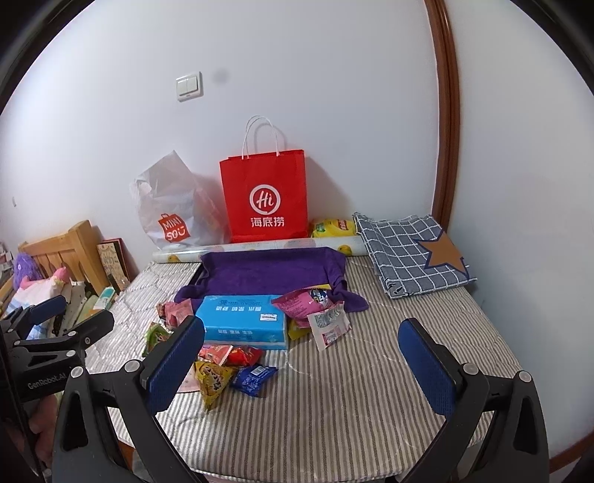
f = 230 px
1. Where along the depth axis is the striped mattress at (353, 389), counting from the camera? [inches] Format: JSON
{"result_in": 11.0}
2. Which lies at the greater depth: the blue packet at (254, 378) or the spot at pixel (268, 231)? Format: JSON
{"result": "spot at pixel (268, 231)"}
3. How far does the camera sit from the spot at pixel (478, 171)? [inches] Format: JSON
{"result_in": 18.6}
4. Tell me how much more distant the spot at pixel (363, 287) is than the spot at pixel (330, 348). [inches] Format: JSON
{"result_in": 5.5}
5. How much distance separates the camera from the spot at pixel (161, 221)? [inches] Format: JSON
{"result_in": 23.1}
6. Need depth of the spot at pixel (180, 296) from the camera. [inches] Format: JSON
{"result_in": 16.7}
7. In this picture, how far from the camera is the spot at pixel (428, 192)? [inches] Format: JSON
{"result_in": 27.1}
